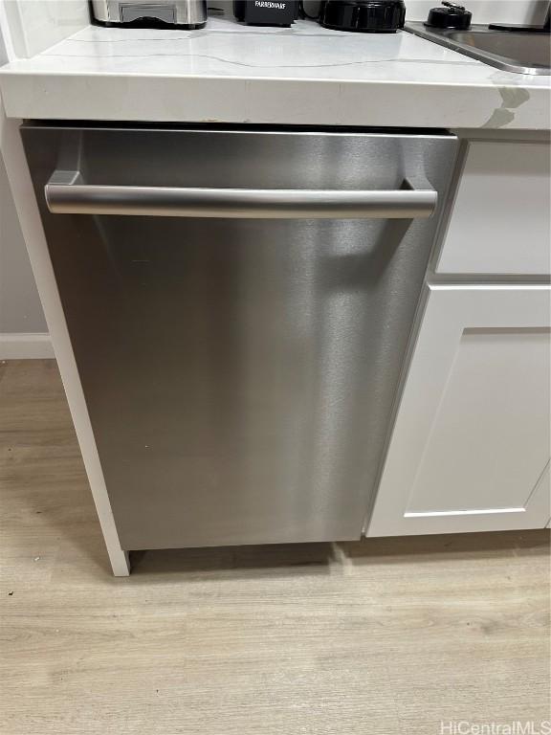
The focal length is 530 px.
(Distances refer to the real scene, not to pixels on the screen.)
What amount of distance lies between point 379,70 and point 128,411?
0.54 m

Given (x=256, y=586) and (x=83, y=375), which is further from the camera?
(x=256, y=586)

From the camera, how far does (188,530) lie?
0.95m

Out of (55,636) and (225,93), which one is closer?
(225,93)

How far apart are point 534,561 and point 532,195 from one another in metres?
0.84

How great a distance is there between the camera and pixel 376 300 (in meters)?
0.68

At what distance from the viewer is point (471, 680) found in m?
0.95

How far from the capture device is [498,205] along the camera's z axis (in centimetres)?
64

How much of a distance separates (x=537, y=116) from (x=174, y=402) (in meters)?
0.56

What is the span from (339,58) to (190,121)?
0.78ft

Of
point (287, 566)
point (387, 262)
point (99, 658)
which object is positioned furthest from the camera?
point (287, 566)

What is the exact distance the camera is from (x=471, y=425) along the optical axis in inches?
33.6

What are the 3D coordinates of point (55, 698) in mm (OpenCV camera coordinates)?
(-368, 554, 892)

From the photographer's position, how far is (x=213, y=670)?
3.09ft

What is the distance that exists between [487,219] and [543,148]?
0.09 m

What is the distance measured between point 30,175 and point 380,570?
0.96 metres

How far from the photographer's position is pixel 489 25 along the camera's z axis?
1.04 m

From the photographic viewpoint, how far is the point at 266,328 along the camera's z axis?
0.69 m

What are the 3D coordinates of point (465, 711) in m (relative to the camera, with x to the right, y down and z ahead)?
(0.32, 0.59, 0.91)

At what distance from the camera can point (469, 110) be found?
567mm

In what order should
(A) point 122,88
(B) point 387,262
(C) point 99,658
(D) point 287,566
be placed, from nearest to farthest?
(A) point 122,88
(B) point 387,262
(C) point 99,658
(D) point 287,566

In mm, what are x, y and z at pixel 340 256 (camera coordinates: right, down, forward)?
(77, -132, 637)

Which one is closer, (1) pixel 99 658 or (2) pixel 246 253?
(2) pixel 246 253
